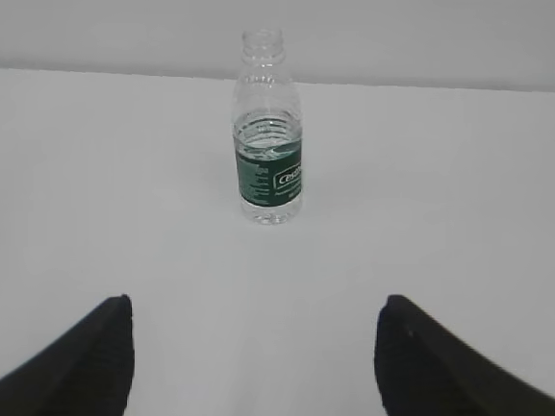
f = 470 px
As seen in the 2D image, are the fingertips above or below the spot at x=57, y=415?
Above.
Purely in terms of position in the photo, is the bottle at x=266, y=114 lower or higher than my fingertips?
Higher.
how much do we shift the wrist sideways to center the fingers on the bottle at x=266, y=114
Right 1.6cm.
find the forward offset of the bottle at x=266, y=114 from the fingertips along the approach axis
26.6cm.
